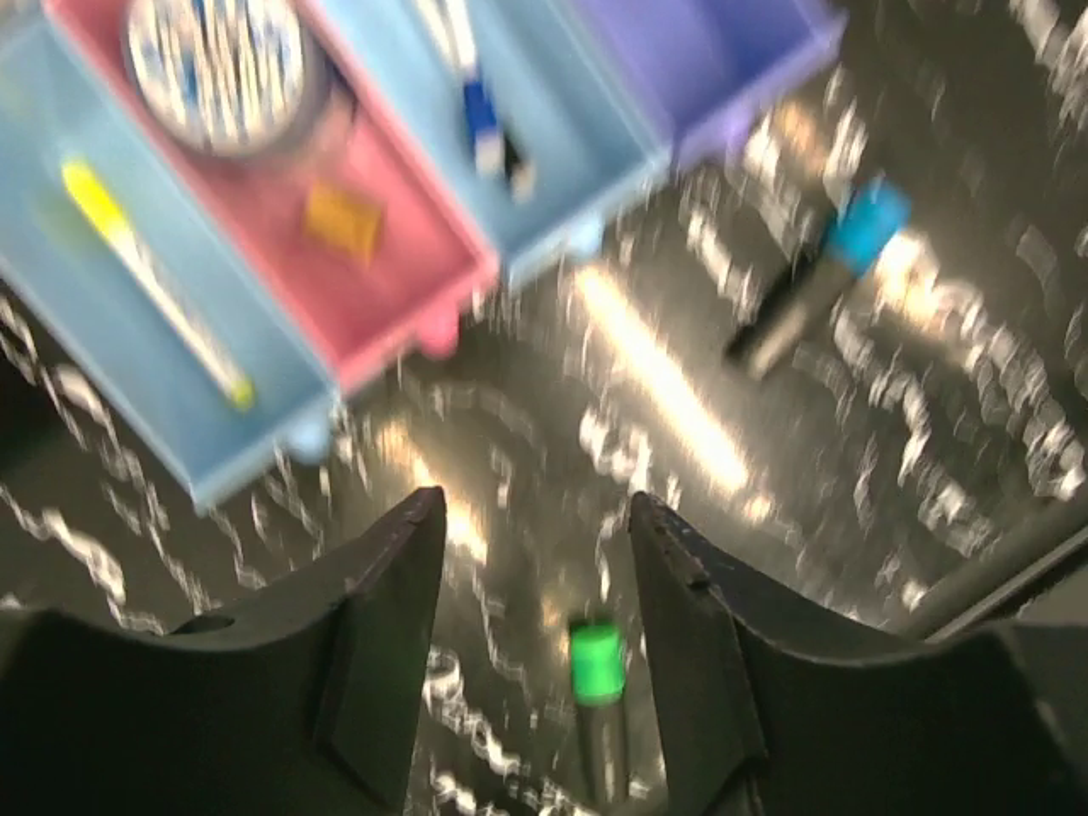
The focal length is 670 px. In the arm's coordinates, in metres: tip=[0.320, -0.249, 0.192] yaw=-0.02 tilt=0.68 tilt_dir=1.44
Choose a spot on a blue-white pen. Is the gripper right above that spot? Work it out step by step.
Blue-white pen: at (485, 119)
Where the gripper would land: (510, 383)
Gap right in the picture ≈ -0.011 m
Gap up in the picture ≈ 0.116 m
Picture right, in the arm's axes = (cos(yaw), sin(yaw)) = (cos(-0.02), sin(-0.02)) = (1.000, -0.020)
Picture up, in the arm's axes = (-sin(yaw), cos(yaw)) = (0.020, 1.000)
Move = gap right × picture right + gap up × picture up = -0.011 × (1.000, -0.020) + 0.116 × (0.020, 1.000) = (-0.009, 0.116) m
Target = tip + move = (0.320, -0.249) + (-0.009, 0.116) = (0.311, -0.133) m
Length of the move = √((-0.009)² + 0.116²) = 0.116 m
Lined up (within 0.02 m)? 0.116 ≥ 0.02, so no
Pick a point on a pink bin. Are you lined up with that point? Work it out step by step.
Pink bin: at (408, 281)
Where the gripper would land: (510, 383)
Gap right in the picture ≈ -0.048 m
Gap up in the picture ≈ 0.049 m
Picture right, in the arm's axes = (cos(yaw), sin(yaw)) = (cos(-0.02), sin(-0.02)) = (1.000, -0.020)
Picture up, in the arm's axes = (-sin(yaw), cos(yaw)) = (0.020, 1.000)
Move = gap right × picture right + gap up × picture up = -0.048 × (1.000, -0.020) + 0.049 × (0.020, 1.000) = (-0.047, 0.050) m
Target = tip + move = (0.320, -0.249) + (-0.047, 0.050) = (0.273, -0.199) m
Length of the move = √((-0.047)² + 0.050²) = 0.069 m
Lined up (within 0.02 m)? 0.069 ≥ 0.02, so no
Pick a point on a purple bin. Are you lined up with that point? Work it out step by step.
Purple bin: at (697, 50)
Where the gripper would land: (510, 383)
Gap right in the picture ≈ 0.086 m
Gap up in the picture ≈ 0.156 m
Picture right, in the arm's axes = (cos(yaw), sin(yaw)) = (cos(-0.02), sin(-0.02)) = (1.000, -0.020)
Picture up, in the arm's axes = (-sin(yaw), cos(yaw)) = (0.020, 1.000)
Move = gap right × picture right + gap up × picture up = 0.086 × (1.000, -0.020) + 0.156 × (0.020, 1.000) = (0.089, 0.154) m
Target = tip + move = (0.320, -0.249) + (0.089, 0.154) = (0.409, -0.095) m
Length of the move = √(0.089² + 0.154²) = 0.178 m
Lined up (within 0.02 m)? 0.178 ≥ 0.02, so no
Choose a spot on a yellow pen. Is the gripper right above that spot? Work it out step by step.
Yellow pen: at (153, 281)
Where the gripper would land: (510, 383)
Gap right in the picture ≈ -0.161 m
Gap up in the picture ≈ 0.049 m
Picture right, in the arm's axes = (cos(yaw), sin(yaw)) = (cos(-0.02), sin(-0.02)) = (1.000, -0.020)
Picture up, in the arm's axes = (-sin(yaw), cos(yaw)) = (0.020, 1.000)
Move = gap right × picture right + gap up × picture up = -0.161 × (1.000, -0.020) + 0.049 × (0.020, 1.000) = (-0.160, 0.052) m
Target = tip + move = (0.320, -0.249) + (-0.160, 0.052) = (0.160, -0.197) m
Length of the move = √((-0.160)² + 0.052²) = 0.168 m
Lined up (within 0.02 m)? 0.168 ≥ 0.02, so no
